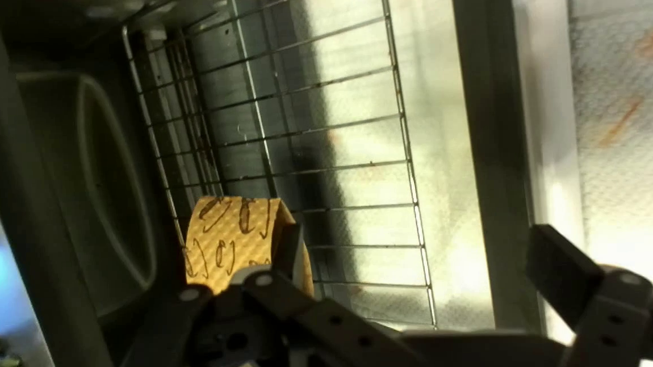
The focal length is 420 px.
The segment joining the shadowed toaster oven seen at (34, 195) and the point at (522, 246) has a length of 0.244 m.
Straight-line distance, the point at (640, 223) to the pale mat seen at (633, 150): 0.039 m.
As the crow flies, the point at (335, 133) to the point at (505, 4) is 0.161 m.
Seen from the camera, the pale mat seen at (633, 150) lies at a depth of 0.202 m.
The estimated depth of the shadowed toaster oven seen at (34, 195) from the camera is 0.216 m.
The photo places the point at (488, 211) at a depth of 0.202 m.
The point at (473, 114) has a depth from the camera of 0.194 m.
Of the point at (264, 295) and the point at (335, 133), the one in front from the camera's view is the point at (264, 295).
